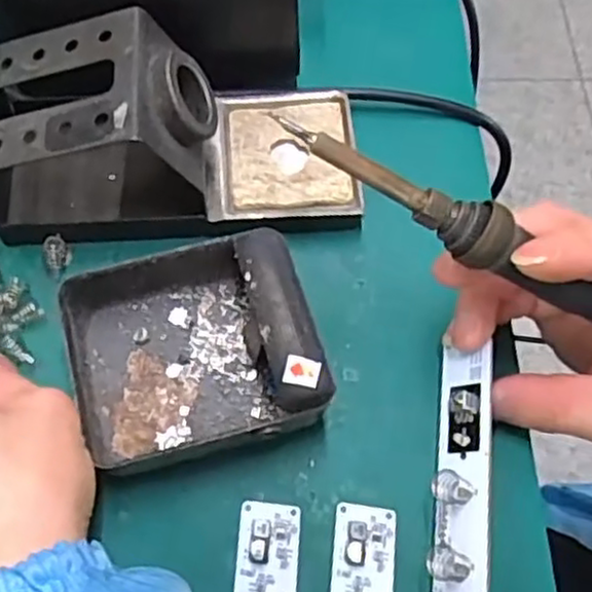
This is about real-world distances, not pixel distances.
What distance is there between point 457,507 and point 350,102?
0.194m

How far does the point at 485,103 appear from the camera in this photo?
1331 millimetres

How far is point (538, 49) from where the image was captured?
4.581 feet

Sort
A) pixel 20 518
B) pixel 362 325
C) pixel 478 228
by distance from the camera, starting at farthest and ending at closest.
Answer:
pixel 362 325 → pixel 478 228 → pixel 20 518

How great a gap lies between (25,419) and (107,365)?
0.071 metres

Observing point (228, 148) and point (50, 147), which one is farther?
point (228, 148)

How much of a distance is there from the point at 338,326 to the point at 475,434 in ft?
0.228

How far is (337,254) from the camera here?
0.331 metres

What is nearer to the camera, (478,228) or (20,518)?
(20,518)

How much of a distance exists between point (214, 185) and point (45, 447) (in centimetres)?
14.3

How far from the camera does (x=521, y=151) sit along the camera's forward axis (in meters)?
1.277

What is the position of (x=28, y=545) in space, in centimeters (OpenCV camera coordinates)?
(-7.5, 7.0, 20.4)

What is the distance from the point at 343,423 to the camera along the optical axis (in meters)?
0.298

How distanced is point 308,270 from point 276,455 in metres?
0.082

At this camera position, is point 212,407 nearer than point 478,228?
No

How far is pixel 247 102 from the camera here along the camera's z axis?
0.347 metres

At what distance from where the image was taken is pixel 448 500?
0.271m

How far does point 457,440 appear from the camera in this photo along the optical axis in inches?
11.08

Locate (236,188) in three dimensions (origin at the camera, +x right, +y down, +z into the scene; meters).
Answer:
(-0.027, -0.048, 0.328)

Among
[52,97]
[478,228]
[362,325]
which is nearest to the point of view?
[478,228]

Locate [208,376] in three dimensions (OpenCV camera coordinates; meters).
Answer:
(-0.036, 0.033, 0.300)

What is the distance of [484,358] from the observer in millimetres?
289

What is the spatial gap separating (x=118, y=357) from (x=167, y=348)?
2.0cm
